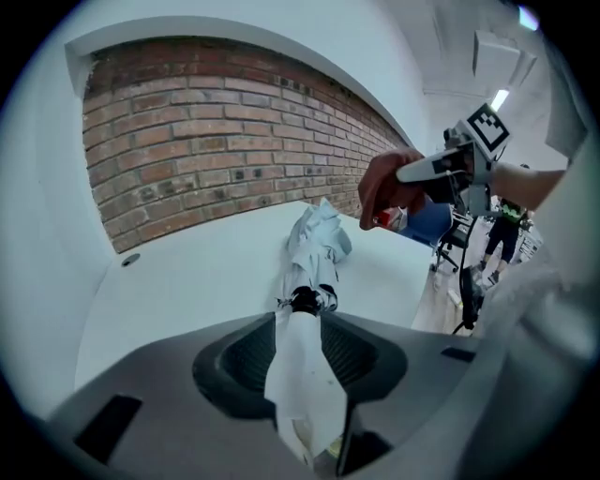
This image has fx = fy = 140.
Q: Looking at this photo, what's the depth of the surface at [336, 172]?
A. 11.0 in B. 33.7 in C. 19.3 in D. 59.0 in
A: B
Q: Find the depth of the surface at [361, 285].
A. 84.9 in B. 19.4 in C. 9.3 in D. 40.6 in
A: C
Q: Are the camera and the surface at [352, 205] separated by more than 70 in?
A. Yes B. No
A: B
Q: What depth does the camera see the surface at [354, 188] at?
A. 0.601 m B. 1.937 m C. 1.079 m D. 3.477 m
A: C
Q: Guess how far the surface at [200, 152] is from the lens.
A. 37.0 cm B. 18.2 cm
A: A
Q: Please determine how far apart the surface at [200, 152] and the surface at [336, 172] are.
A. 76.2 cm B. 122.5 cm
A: A
